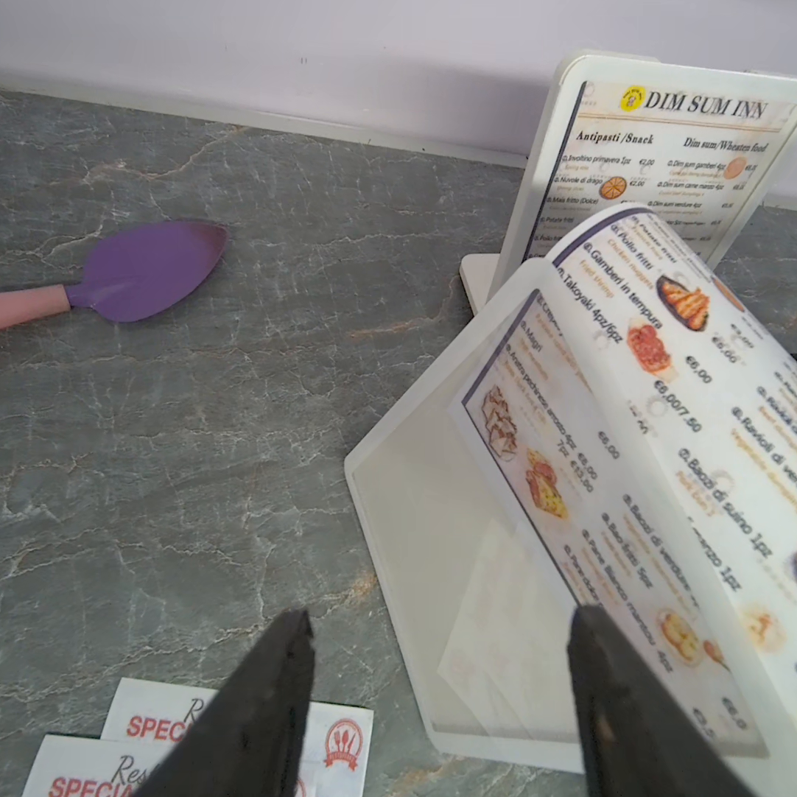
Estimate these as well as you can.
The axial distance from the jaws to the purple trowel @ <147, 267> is 29.3 centimetres.
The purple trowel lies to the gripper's left.
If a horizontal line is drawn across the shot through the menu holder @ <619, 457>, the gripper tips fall below it.
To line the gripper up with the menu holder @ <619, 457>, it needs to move 6.1 centimetres right.
